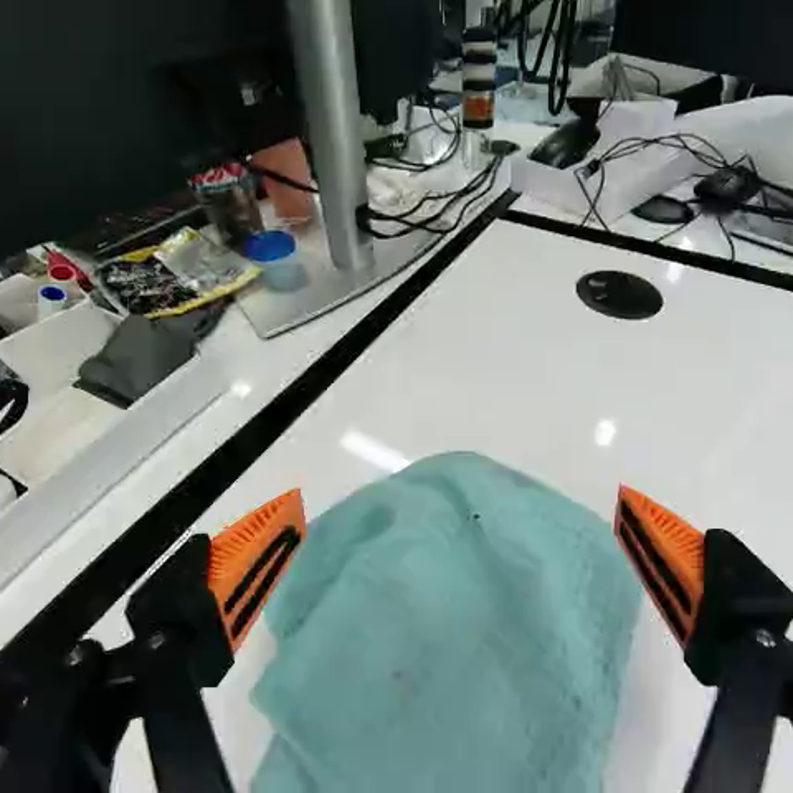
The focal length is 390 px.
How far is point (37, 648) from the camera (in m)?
0.214
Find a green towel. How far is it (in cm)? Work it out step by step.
Location: (451, 612)
Opposite edges: (268, 622), (633, 622)
Apparent span = 633 - 268 = 365 px
Physical span ≈ 18.0 cm
Distance from the camera = focal length × physical span / apparent span = 390 × 18.0 / 365 = 19.2 cm
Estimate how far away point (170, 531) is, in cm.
25.6
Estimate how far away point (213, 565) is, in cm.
11.9
